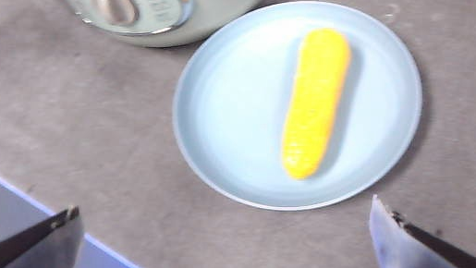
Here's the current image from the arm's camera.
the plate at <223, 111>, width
Roughly 20.1 cm.
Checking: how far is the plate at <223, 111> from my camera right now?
Roughly 37.4 cm.
